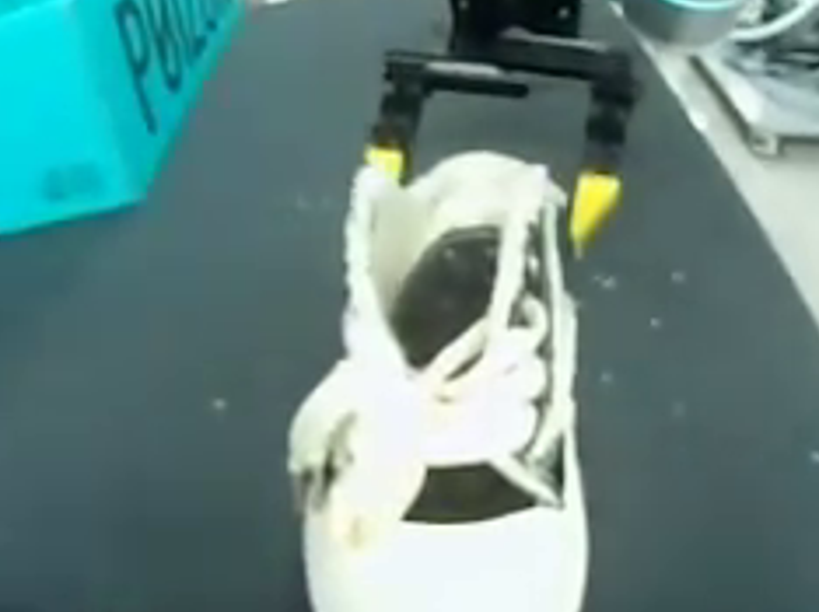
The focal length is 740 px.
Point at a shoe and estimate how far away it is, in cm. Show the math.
Location: (432, 449)
Edge pixels: (290, 445), (573, 429)
Size in the image = sqrt((573 - 290)^2 + (445 - 429)^2) = 283 px
Real size: about 9.1 cm
Distance = focal length * real size / size in the image = 740 * 9.1 / 283 = 23.8 cm
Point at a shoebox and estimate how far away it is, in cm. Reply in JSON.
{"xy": [26, 99], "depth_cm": 38.4}
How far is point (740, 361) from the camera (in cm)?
32.6
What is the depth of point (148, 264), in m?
0.41
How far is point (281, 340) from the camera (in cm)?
35.7
